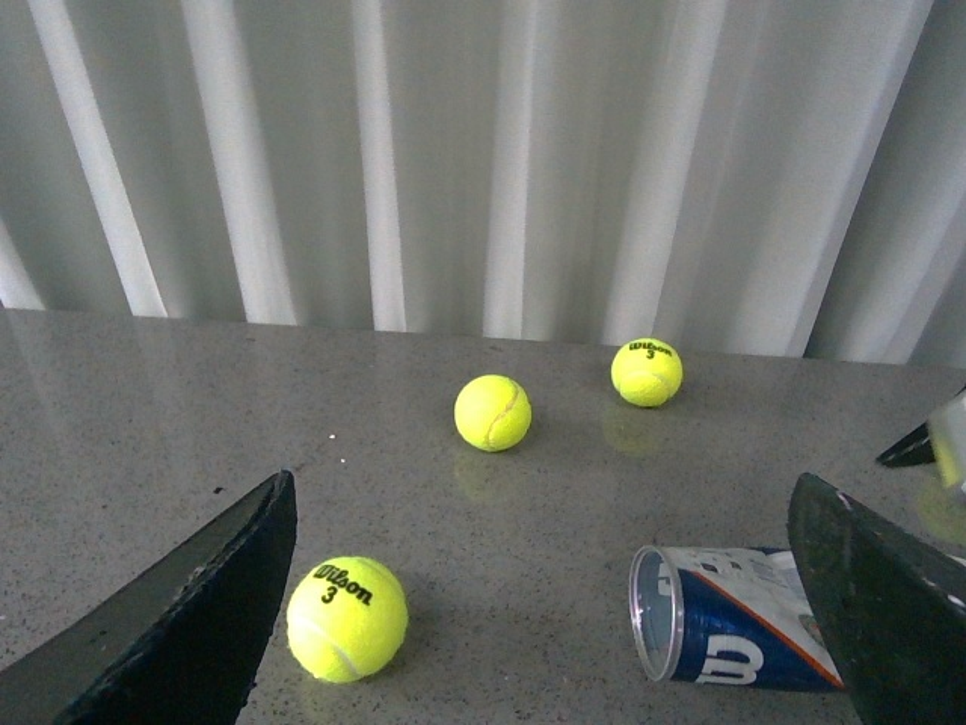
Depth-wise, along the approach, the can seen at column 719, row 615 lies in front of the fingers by 0.125 meters.
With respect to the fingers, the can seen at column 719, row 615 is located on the right.
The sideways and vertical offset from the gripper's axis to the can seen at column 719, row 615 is 0.112 meters to the right and 0.191 meters down.
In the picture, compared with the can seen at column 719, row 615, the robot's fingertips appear higher.
